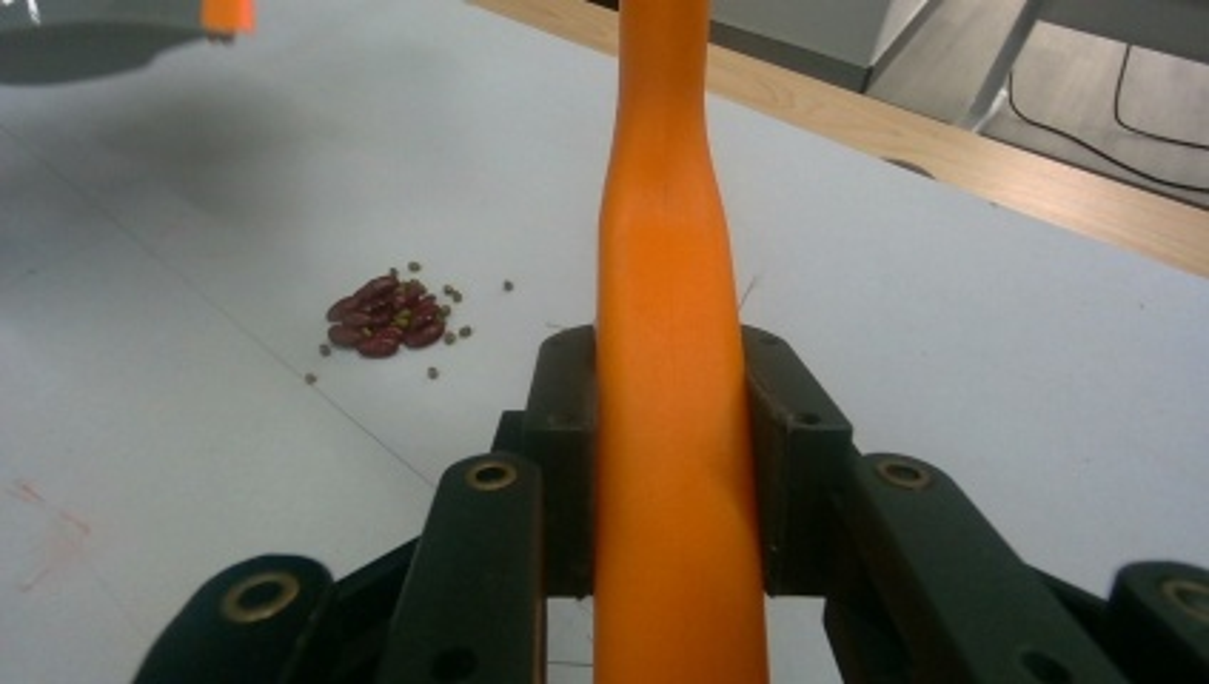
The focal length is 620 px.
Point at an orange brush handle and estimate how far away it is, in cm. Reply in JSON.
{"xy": [677, 537], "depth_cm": 7.9}
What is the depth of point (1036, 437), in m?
0.241
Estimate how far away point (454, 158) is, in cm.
35.0
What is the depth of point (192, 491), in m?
0.224
